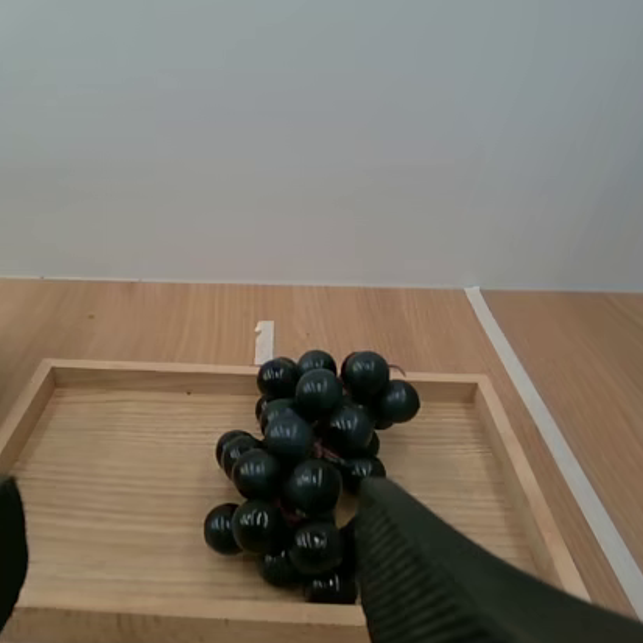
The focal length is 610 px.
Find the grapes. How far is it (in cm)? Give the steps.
Pixel: (305, 466)
Opposite edges: (302, 510), (326, 462)
Span in pixels = sqrt((326 - 302)^2 + (510 - 462)^2) = 54 px
Actual span ≈ 2.1 cm
Distance = focal length * actual span / span in pixels = 610 * 2.1 / 54 = 23.7 cm
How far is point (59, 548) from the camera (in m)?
0.262
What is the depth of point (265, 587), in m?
0.245
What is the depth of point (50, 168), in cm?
44.8
